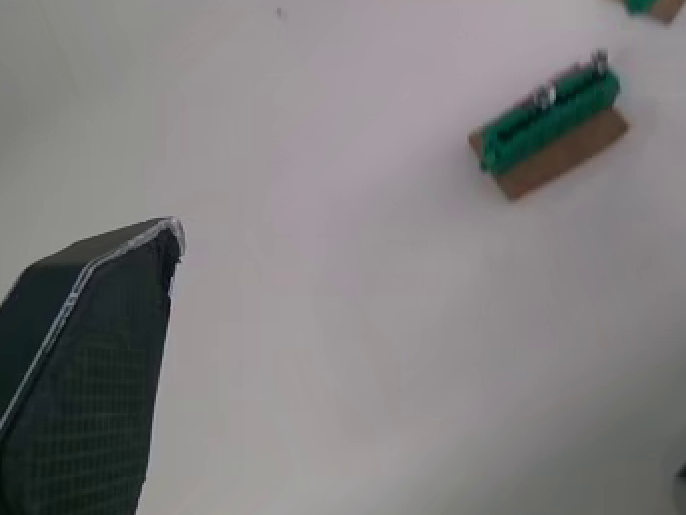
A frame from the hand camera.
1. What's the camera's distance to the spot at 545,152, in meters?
0.232
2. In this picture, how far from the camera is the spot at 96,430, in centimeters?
7.8
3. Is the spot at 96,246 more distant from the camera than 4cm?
yes
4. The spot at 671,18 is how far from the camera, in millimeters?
241
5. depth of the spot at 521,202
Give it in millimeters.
234
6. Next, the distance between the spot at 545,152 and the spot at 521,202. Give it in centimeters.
1.7
